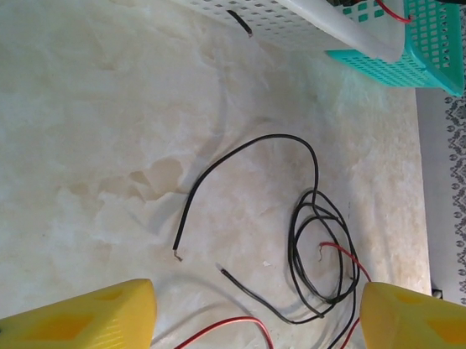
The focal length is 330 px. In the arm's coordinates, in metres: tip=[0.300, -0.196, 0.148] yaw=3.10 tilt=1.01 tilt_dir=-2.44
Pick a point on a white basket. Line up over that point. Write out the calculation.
White basket: pixel (301, 29)
Spot straight below the gripper: (74, 262)
Offset right in the image ~ 0.120 m
Offset up in the image ~ 0.169 m
Image right, in the arm's axes = (cos(yaw), sin(yaw)) = (cos(3.10), sin(3.10)) = (-0.999, 0.042)
Image up, in the arm's axes = (-sin(yaw), cos(yaw)) = (-0.042, -0.999)
Move = offset right * image right + offset up * image up = 0.120 * (-0.999, 0.042) + 0.169 * (-0.042, -0.999) = (-0.127, -0.164) m
New position = tip + move = (0.300, -0.196) + (-0.127, -0.164) = (0.173, -0.360) m
Length of the move = sqrt((-0.127)**2 + (-0.164)**2) = 0.207 m
Lined up already (within 0.02 m)? 0.207 >= 0.02, so no
